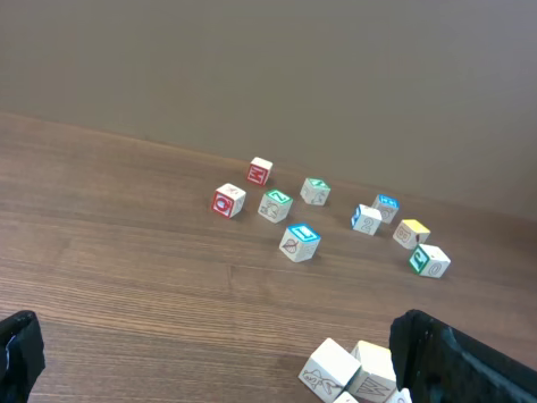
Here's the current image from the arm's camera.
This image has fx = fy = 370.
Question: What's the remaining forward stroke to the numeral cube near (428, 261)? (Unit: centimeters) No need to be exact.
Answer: That'd be 30 centimeters.

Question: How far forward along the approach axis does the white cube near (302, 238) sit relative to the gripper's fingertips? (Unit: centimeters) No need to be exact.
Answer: 28 centimeters in the pointing direction.

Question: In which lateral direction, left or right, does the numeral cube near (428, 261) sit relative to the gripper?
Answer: I'm going with right.

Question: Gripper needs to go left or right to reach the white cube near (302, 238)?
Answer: I'd say right.

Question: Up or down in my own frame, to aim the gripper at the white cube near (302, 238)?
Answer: Shift down.

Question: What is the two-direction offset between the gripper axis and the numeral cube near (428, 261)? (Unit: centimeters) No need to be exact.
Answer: You'd move 25 centimeters right and 19 centimeters down.

